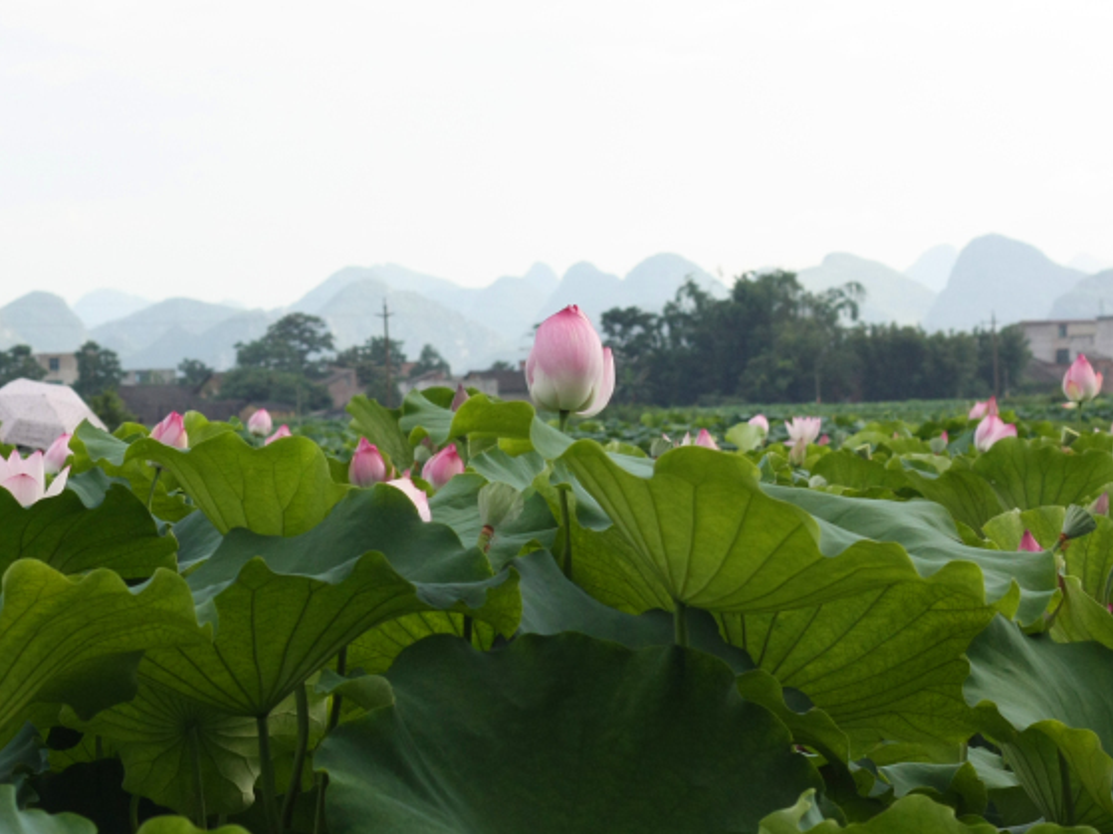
How far from the camera would you say the large round lotus leaf seen at (572, 793) is? Measure in m. 1.78 m
